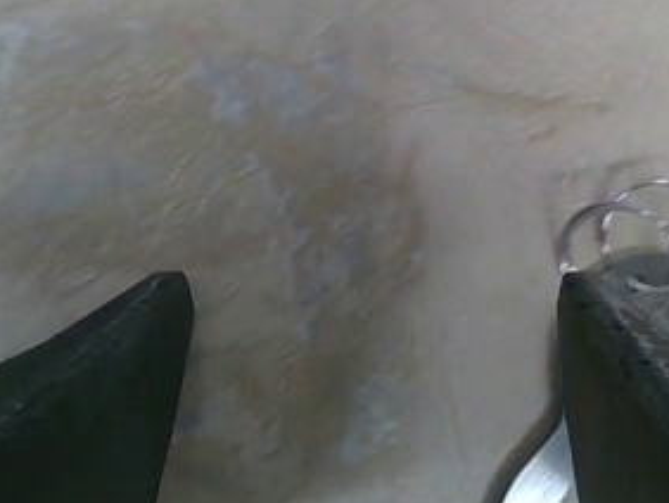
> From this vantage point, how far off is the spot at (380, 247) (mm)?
about 168 mm
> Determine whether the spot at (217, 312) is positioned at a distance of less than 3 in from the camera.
no
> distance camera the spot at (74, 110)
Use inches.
about 6.0 in
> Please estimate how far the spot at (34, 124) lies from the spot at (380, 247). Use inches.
about 2.4 in
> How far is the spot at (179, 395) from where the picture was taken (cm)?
about 14.6 cm
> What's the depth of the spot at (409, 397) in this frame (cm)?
about 17.0 cm
